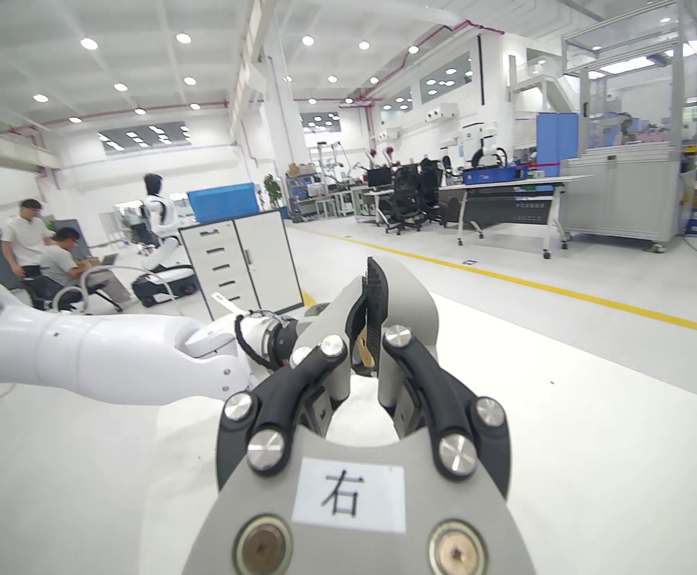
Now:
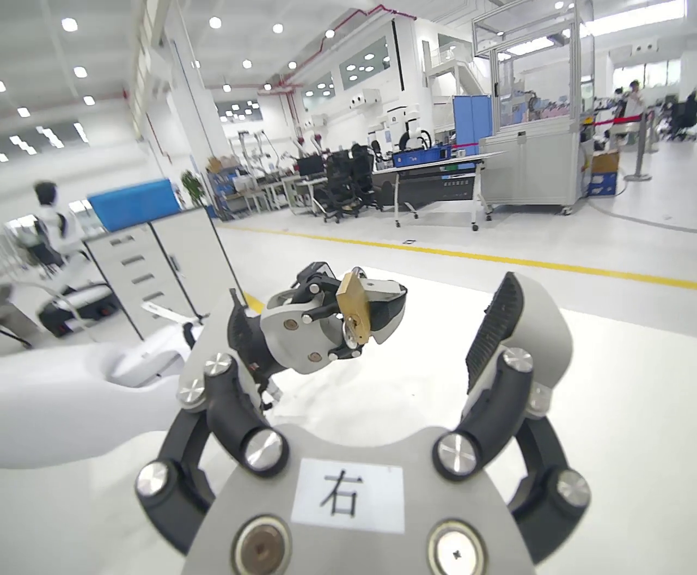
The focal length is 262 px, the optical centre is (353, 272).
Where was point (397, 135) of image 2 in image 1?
[471, 151]
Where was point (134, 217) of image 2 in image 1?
[221, 214]
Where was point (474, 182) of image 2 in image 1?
[551, 206]
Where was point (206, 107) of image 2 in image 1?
[292, 118]
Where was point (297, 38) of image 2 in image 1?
[381, 54]
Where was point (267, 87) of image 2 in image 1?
[348, 101]
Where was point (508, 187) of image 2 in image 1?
[590, 215]
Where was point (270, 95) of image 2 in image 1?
[350, 108]
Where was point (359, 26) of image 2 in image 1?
[443, 42]
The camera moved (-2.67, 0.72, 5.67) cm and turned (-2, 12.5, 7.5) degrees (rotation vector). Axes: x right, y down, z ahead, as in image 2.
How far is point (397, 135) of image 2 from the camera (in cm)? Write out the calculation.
Same point in image 1: (471, 151)
Lens distortion: small
With the camera's turn undone = (471, 151) rotated by (2, -12.5, -7.5) degrees = (393, 138)
Disparity in x = 393 − 397 = -4 px, too small to triangulate
Depth ≈ 368.7 cm
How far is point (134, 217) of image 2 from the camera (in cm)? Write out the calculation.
Same point in image 1: (221, 214)
Lens distortion: too large to triangulate
Depth ≈ 151.0 cm
